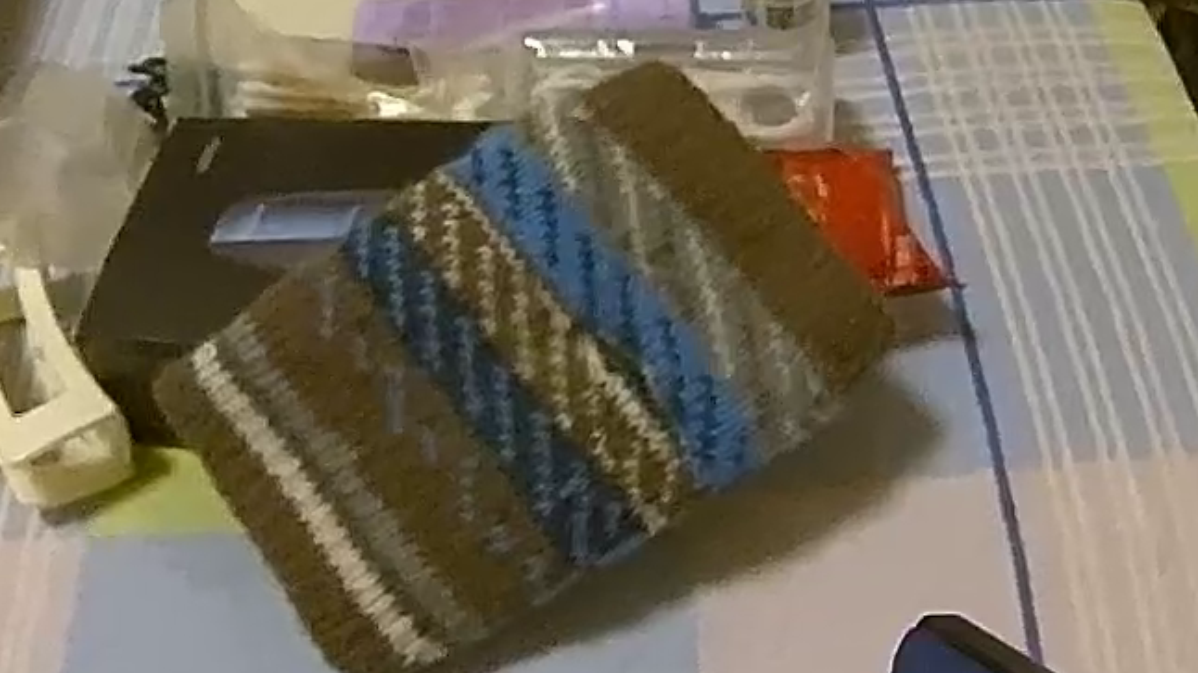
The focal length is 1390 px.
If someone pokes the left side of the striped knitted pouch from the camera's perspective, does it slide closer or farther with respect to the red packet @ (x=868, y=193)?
closer
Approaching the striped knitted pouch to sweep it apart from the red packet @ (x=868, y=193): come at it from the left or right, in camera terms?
right
